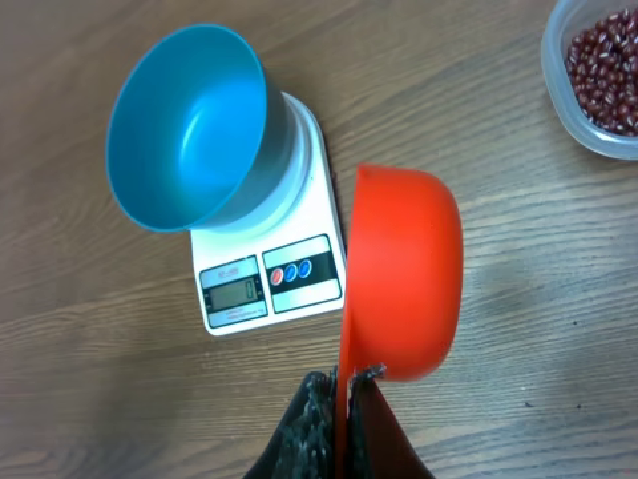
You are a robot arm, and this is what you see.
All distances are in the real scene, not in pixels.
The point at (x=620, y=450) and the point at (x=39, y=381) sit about 60.2 cm from each other.
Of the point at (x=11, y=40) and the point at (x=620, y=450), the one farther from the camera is the point at (x=11, y=40).
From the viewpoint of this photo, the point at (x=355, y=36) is 40.0 cm away.
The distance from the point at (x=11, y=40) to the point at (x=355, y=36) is 61.2 cm.
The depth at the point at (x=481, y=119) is 33.2 cm.
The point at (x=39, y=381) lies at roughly 54.5 cm from the camera.
